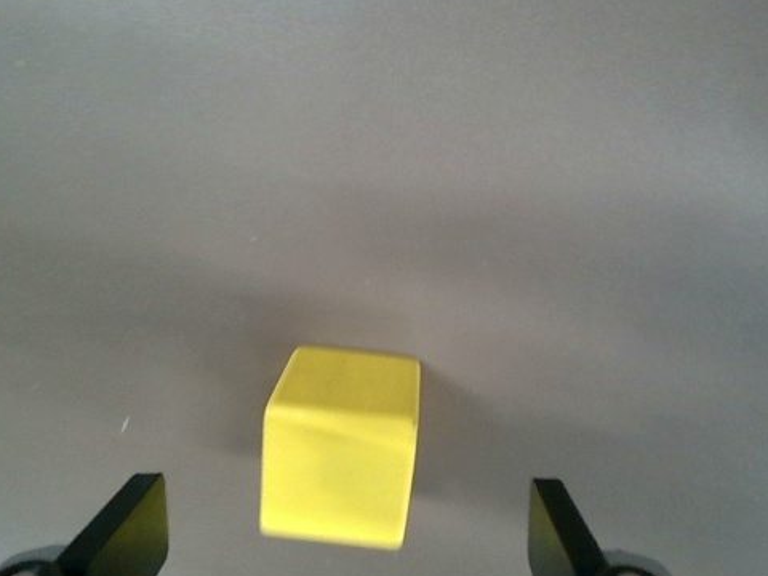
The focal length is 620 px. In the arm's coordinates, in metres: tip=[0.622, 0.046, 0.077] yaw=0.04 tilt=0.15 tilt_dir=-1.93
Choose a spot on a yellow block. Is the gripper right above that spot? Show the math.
Yellow block: pixel (343, 410)
Spot straight below the gripper: (366, 422)
Offset right in the picture ≈ -0.008 m
Offset up in the picture ≈ 0.002 m
Picture right, in the arm's axes = (cos(yaw), sin(yaw)) = (cos(0.04), sin(0.04)) = (0.999, 0.040)
Picture up, in the arm's axes = (-sin(yaw), cos(yaw)) = (-0.040, 0.999)
Move = offset right × picture right + offset up × picture up = -0.008 × (0.999, 0.040) + 0.002 × (-0.040, 0.999) = (-0.008, 0.002) m
Target = tip + move = (0.622, 0.046) + (-0.008, 0.002) = (0.614, 0.048) m
Distance to move = √((-0.008)² + 0.002²) = 0.008 m
Lined up (within 0.02 m)? 0.008 < 0.02, so yes
